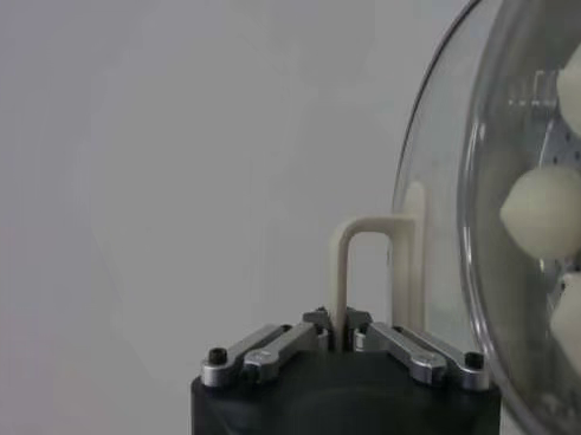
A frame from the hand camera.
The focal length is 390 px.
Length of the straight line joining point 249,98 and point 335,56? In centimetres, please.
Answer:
13.5 centimeters
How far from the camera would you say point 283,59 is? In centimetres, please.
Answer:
54.9 centimeters
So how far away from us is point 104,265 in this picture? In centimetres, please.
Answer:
54.4 centimeters
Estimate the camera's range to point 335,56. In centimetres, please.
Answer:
54.2 centimeters
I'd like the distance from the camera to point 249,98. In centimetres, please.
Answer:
54.7 centimeters
